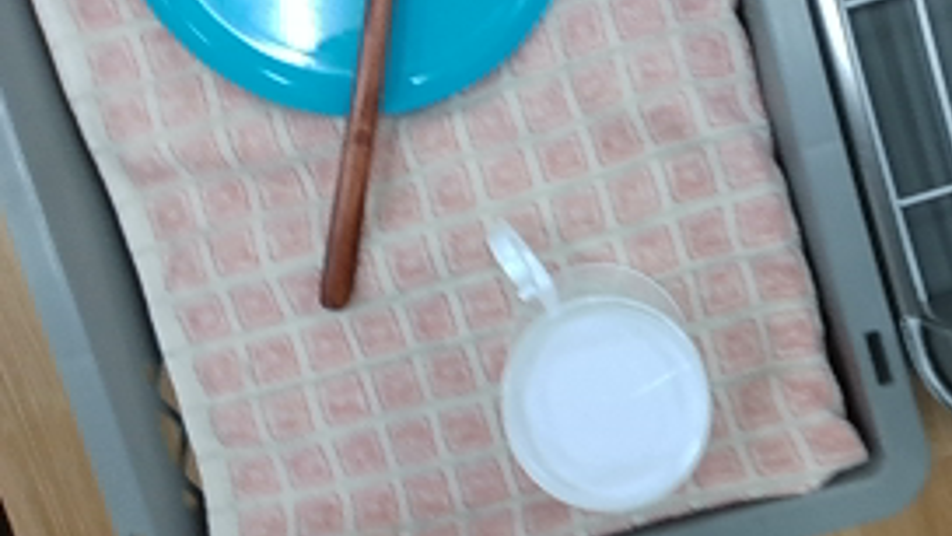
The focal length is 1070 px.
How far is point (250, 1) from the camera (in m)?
0.398
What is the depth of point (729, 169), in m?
0.392
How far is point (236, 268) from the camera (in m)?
0.415
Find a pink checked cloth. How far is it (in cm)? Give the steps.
Position in the image: (362, 478)
Opposite edges: (129, 245), (755, 79)
Size in the image = sqrt((755 - 129)**2 + (245 - 79)**2) = 648 px
True size ~ 24.9 cm
Depth = focal length * true size / size in the image = 1070 * 24.9 / 648 = 41.1 cm
